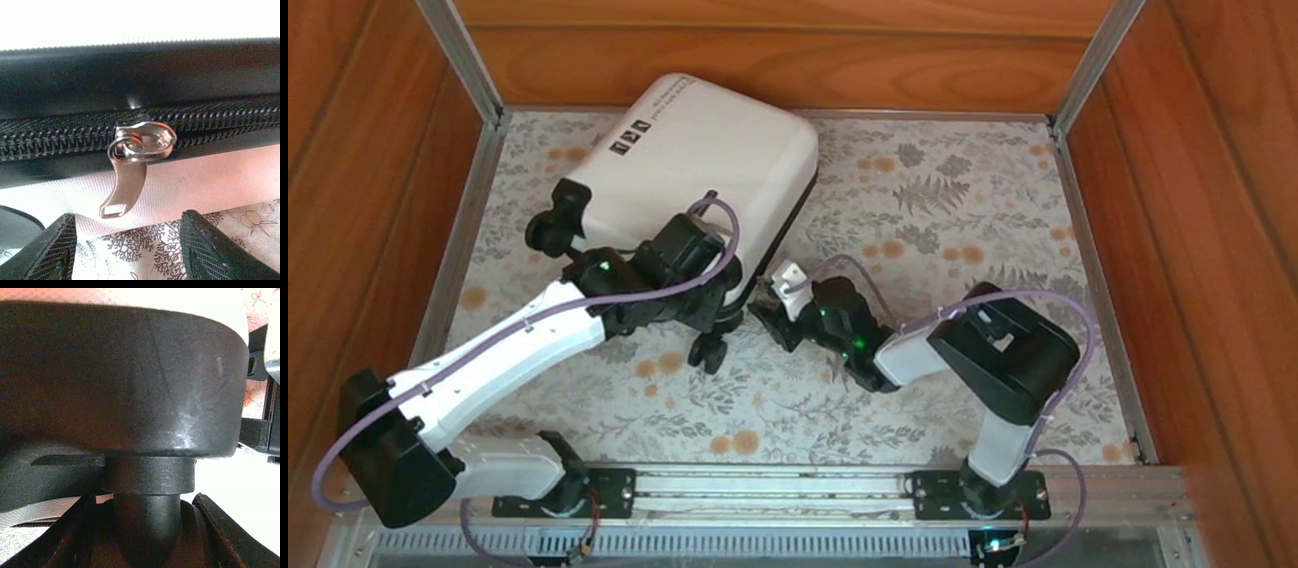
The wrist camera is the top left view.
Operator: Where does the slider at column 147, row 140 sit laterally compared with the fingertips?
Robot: Just about 0.5 cm right.
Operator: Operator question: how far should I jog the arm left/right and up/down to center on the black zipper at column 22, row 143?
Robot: Roughly 3.2 cm left and 4.2 cm up.
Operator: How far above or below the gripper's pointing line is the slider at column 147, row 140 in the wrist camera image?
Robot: 4.1 cm up in the wrist view.
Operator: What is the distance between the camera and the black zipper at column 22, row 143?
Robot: Around 6.7 cm.
